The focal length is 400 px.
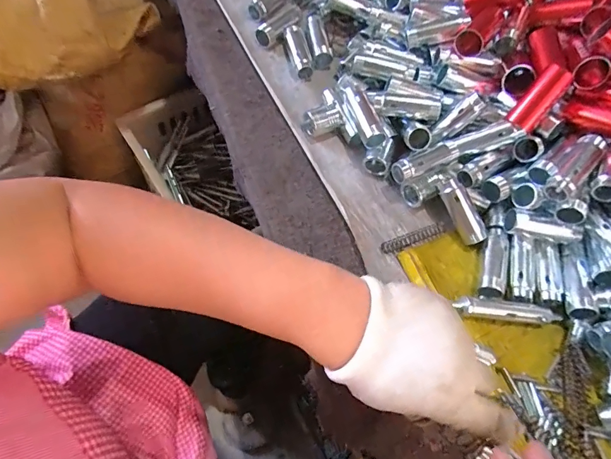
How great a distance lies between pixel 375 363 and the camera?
8.92 inches

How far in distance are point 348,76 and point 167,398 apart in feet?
1.406

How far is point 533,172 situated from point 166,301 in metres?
0.364

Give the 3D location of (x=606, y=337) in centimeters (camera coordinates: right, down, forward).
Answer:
(25.4, 9.1, 34.1)

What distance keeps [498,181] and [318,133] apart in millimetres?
195

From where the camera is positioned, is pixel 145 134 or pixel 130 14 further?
pixel 145 134

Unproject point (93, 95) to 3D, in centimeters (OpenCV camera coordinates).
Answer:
(-41.4, -26.1, 78.6)

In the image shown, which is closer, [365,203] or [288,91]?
[365,203]

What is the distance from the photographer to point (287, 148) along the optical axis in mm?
445

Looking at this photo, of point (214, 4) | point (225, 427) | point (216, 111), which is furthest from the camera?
point (225, 427)

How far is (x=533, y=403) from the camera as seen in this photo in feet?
1.155

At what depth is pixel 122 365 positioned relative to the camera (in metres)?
0.447

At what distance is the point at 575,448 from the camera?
0.331 meters

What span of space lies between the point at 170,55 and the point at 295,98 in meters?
0.406

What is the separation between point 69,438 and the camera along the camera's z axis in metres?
0.235

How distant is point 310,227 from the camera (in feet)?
1.329

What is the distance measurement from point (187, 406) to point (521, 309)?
0.381 m

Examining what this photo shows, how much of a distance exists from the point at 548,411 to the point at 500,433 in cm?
14.6

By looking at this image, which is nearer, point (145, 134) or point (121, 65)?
point (121, 65)

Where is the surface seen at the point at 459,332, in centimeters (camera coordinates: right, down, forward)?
(9.4, 6.3, 24.7)

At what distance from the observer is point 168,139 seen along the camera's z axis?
0.891 metres

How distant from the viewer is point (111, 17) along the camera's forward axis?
78.6 cm

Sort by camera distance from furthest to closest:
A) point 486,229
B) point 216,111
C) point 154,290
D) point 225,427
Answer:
point 225,427 > point 216,111 > point 486,229 > point 154,290
